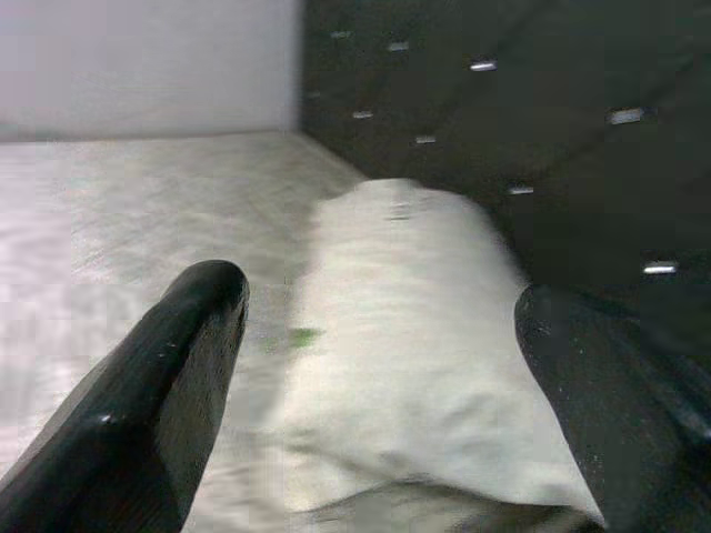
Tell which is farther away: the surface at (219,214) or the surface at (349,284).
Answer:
The surface at (219,214).
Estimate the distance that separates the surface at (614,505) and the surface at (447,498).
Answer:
46.9 cm.
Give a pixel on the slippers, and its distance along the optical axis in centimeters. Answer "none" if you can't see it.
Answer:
none
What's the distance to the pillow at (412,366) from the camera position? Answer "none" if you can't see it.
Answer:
46.7 cm.
